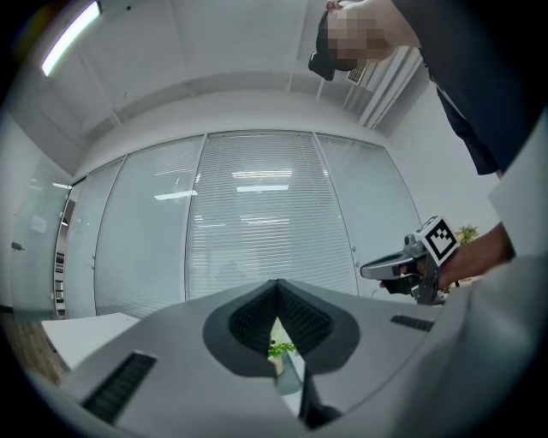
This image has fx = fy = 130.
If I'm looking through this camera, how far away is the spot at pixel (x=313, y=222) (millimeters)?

675 millimeters

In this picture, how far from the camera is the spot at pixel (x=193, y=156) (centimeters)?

74 centimeters

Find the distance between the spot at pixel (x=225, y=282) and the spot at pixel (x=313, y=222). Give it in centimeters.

55 centimeters

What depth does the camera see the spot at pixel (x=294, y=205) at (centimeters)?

70 centimeters

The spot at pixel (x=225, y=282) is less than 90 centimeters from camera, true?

yes

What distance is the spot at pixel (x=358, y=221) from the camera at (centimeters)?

69 centimeters

